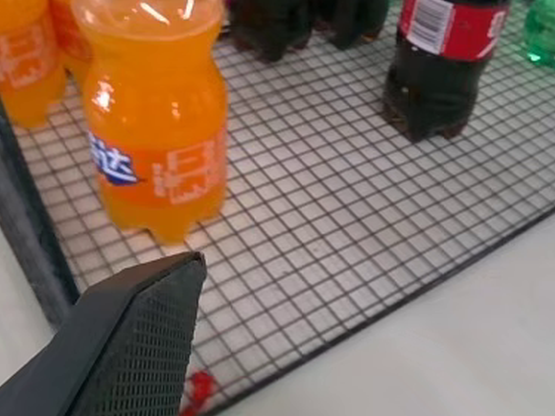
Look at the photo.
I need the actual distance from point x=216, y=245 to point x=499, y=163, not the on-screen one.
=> Close to 0.190 m.
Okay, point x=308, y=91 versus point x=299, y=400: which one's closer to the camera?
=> Should be point x=299, y=400.
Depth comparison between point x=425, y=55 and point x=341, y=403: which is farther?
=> Point x=425, y=55.
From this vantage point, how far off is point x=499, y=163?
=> The depth is 0.361 m.
